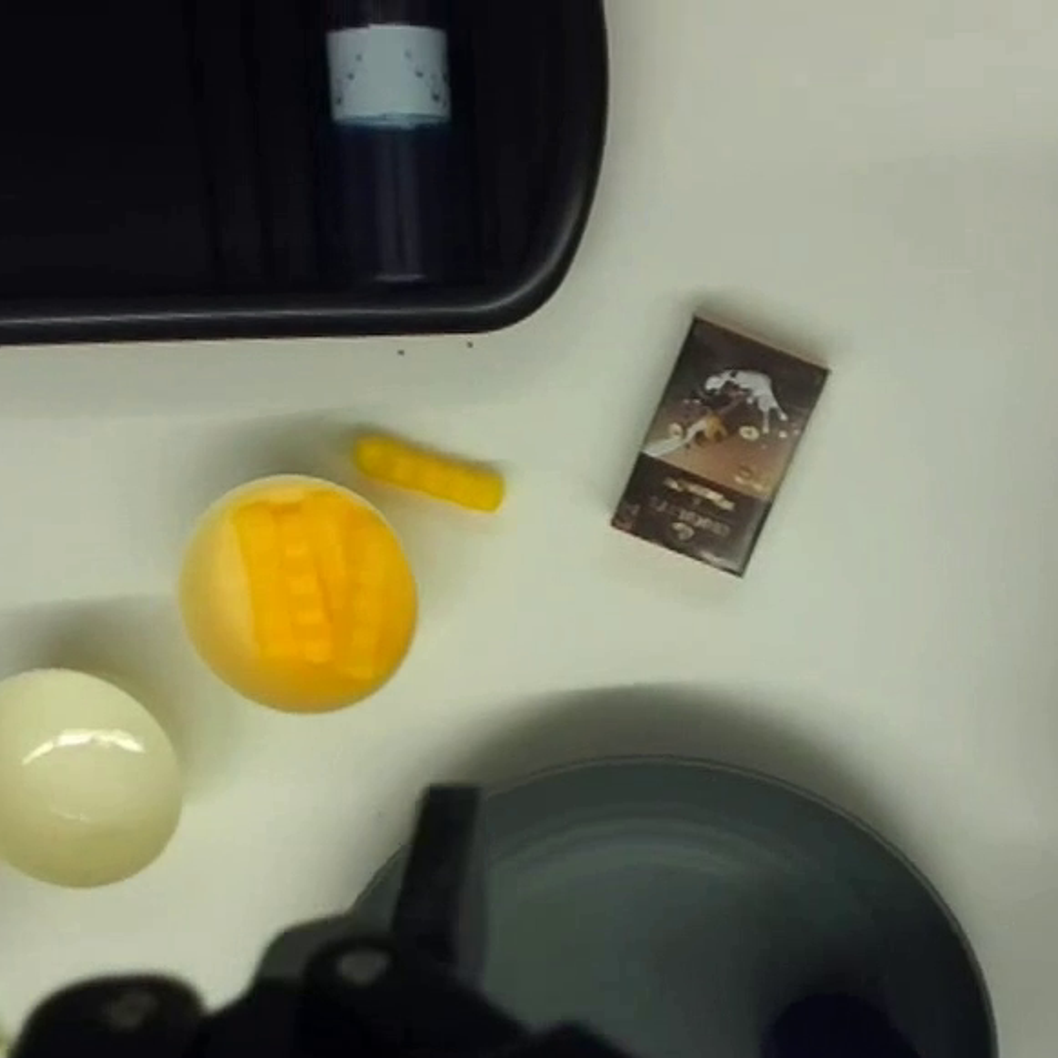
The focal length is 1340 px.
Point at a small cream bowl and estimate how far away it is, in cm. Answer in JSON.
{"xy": [213, 610], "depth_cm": 44.5}
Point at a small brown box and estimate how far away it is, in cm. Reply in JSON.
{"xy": [723, 447], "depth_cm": 43.8}
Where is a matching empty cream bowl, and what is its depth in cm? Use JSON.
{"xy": [68, 803], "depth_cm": 49.0}
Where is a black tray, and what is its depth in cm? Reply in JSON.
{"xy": [141, 312], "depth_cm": 42.8}
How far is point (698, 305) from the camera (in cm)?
44.5
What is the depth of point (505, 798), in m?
0.467
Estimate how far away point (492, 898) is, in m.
0.505
